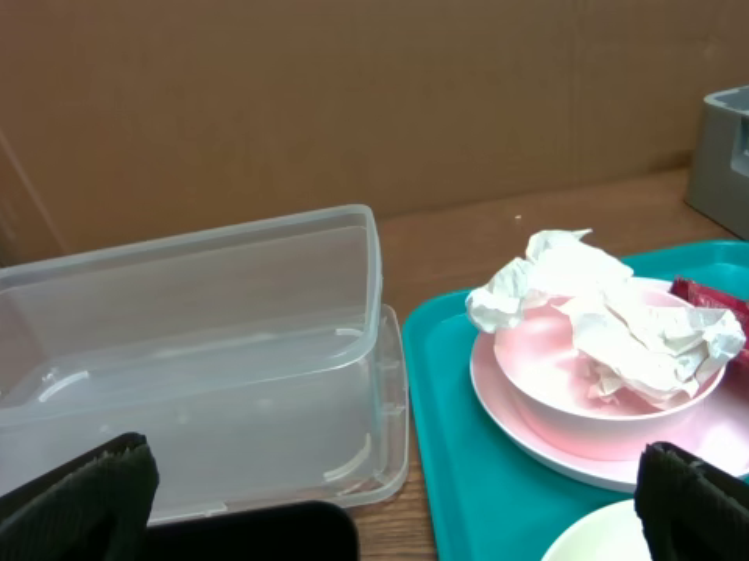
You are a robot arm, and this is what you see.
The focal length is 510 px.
For the bowl at x=595, y=429 to be centred across the width of the image, it must move to the left.
Gripper direction (vertical, image) to get closer to the teal plastic serving tray at x=506, y=504: down.
For the teal plastic serving tray at x=506, y=504 to be centred across the width of the image, it must move to the left.
